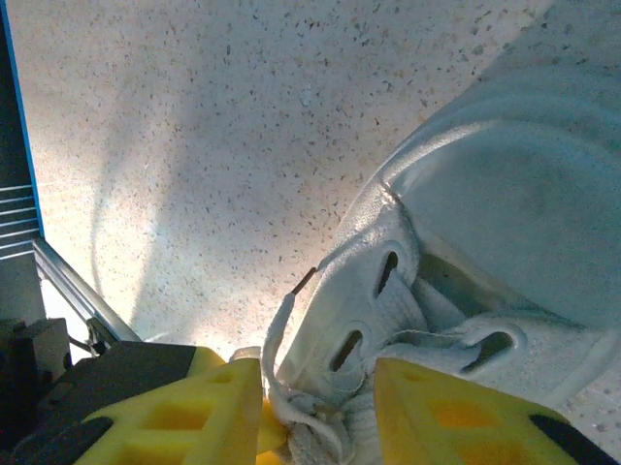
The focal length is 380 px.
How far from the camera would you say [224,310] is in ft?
0.938

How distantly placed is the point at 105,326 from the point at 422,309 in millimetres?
466

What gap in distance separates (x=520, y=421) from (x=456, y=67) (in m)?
0.126

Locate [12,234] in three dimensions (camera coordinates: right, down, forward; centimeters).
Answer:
(-46.1, -0.2, 57.8)

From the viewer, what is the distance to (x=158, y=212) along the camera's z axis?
315 mm

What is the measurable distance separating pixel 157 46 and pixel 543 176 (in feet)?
0.862

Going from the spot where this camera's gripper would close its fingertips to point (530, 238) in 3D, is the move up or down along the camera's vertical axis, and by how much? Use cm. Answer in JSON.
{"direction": "up", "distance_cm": 3.4}

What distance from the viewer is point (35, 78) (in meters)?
0.424

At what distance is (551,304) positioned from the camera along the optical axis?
0.095 metres

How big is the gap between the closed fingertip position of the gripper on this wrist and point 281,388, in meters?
0.042

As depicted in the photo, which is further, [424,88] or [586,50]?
[424,88]

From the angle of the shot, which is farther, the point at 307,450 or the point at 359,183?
the point at 359,183

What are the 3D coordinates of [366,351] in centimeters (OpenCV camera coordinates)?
(1.8, 3.7, 12.3)

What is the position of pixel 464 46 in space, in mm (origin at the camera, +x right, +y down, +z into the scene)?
(56, -70, 139)

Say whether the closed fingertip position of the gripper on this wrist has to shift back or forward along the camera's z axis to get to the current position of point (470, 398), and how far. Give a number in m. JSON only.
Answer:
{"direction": "back", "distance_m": 0.023}

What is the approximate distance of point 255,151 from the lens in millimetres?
223

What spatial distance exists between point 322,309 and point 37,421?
9.6cm

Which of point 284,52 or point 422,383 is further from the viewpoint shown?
point 284,52

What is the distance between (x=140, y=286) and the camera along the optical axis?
1.233ft

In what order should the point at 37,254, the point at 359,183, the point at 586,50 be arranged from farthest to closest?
1. the point at 37,254
2. the point at 359,183
3. the point at 586,50

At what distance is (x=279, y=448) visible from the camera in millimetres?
125

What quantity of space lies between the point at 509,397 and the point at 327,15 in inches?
6.63

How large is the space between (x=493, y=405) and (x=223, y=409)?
1.87 inches

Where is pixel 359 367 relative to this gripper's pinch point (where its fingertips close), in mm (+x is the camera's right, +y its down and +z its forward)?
(14, 8, 31)

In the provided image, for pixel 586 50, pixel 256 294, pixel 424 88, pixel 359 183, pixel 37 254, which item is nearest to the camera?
pixel 586 50

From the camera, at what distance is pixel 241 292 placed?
0.874ft

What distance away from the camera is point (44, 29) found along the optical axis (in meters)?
0.375
